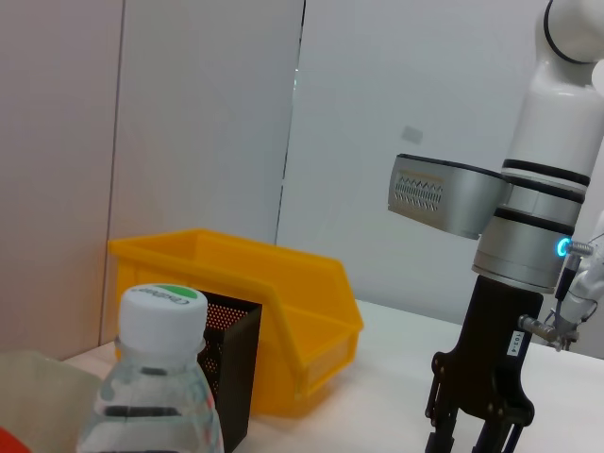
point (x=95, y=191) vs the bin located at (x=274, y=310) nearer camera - the bin located at (x=274, y=310)
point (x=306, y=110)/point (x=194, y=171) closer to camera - point (x=194, y=171)
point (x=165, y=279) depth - 52 centimeters
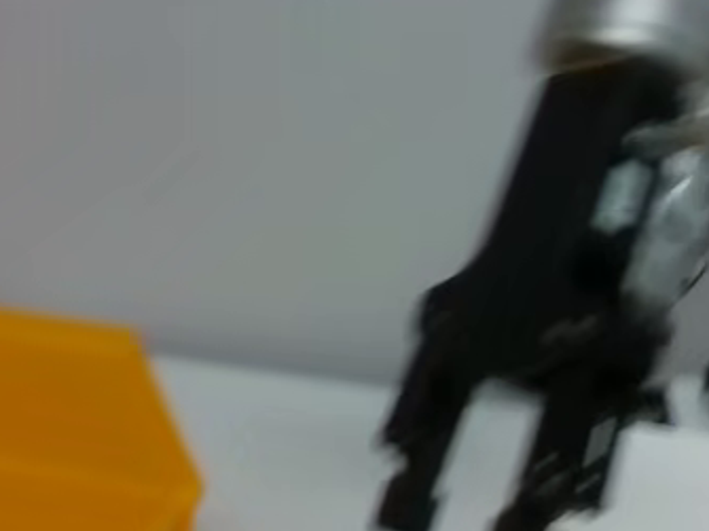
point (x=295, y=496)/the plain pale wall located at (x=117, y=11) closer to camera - point (x=295, y=496)
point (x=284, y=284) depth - 84 centimeters
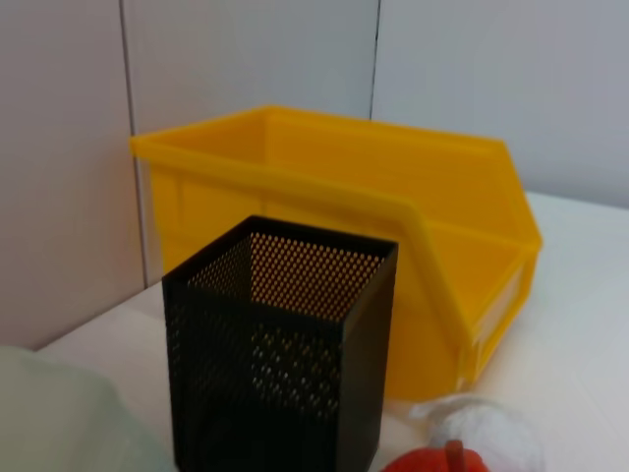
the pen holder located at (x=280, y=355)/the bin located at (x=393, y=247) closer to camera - the pen holder
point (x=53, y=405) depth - 25 centimeters
